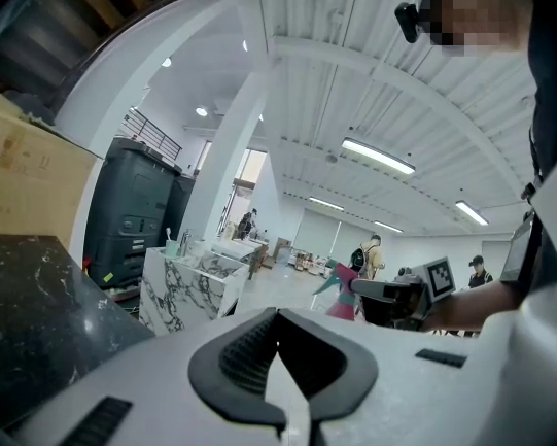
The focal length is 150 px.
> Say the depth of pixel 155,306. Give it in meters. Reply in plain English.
Roughly 0.59 m.
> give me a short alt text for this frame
Wide-angle gripper view of a bright white workspace
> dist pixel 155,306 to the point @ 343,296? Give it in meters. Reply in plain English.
My estimate is 0.86 m.
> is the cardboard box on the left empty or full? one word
Can't tell
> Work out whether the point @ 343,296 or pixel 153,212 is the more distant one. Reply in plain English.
Probably pixel 153,212.
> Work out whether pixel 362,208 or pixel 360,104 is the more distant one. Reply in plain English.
Pixel 362,208 lies farther out.
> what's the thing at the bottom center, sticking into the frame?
It's the black gripper's pair of fingers.
